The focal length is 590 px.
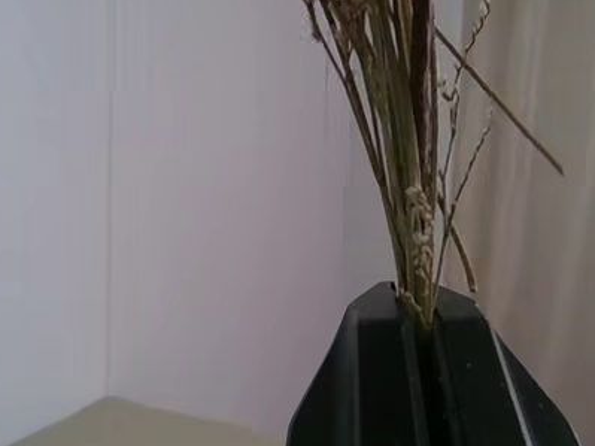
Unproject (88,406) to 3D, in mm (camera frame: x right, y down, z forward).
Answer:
(-288, 255, 825)

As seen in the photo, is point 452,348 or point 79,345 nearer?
point 452,348

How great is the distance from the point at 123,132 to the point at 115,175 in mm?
60

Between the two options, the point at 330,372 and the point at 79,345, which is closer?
the point at 330,372

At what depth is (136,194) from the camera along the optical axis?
87.0cm

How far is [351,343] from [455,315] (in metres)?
0.015

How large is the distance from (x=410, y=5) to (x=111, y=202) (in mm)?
792

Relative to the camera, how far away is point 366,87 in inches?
3.43

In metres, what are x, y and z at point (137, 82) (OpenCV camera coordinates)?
(-0.220, -0.194, 0.854)

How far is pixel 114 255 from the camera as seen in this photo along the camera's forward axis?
0.842 meters

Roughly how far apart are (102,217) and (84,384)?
22.8 centimetres

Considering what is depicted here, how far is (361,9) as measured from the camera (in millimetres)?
85

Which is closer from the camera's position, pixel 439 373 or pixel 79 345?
pixel 439 373

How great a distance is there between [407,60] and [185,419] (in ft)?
2.579

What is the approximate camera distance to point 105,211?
822mm

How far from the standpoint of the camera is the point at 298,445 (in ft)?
0.211

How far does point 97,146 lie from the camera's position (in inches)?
31.46

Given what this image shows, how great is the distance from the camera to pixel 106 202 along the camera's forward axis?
0.824 metres

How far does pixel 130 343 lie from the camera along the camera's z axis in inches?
34.80

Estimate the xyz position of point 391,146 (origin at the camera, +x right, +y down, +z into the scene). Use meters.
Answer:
(0.013, -0.011, 0.082)
